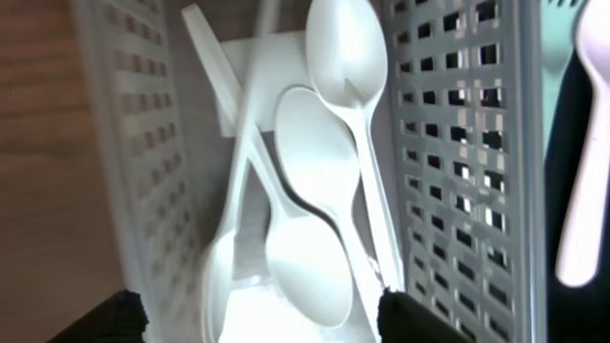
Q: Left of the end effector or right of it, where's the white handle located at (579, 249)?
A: right
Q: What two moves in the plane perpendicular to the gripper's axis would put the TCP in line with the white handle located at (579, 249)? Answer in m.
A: 0.167 right and 0.059 down
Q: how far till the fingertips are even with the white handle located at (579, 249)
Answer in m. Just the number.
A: 0.101
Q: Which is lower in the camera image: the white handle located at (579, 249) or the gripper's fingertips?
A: the gripper's fingertips
